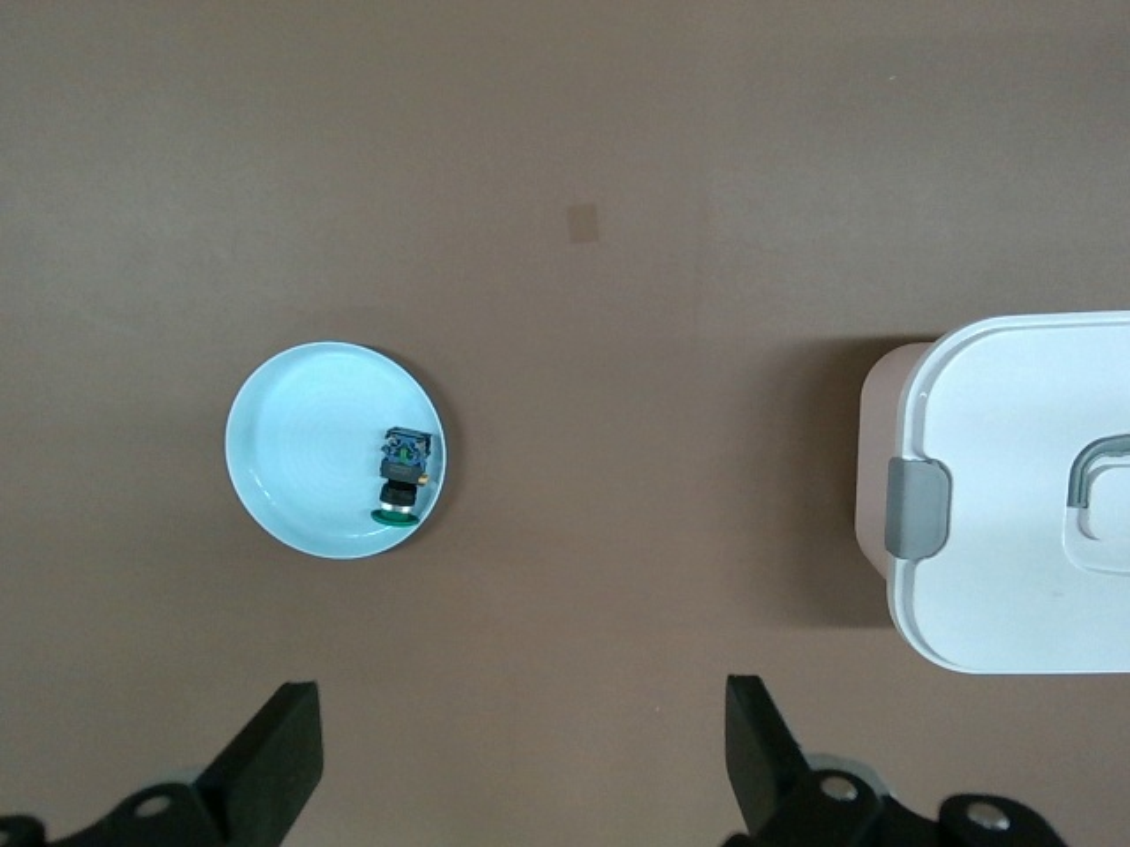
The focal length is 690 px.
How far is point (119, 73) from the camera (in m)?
0.53
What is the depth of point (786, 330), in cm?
55.8
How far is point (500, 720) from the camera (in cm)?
62.2
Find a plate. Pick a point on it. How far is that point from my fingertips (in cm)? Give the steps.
Where the fingertips would meet: pixel (527, 689), depth ≈ 16.4 cm
Plate: pixel (311, 415), depth ≈ 57.7 cm
Forward = object depth − fingertip depth = 57.7 − 16.4 = 41.3 cm
Right of the fingertips ≈ -20.8 cm
Down from the fingertips ≈ -7.5 cm
Straight-line distance = √(forward² + right² + down²) = √(41.3² + (-20.8)² + (-7.5)²) = 46.8 cm
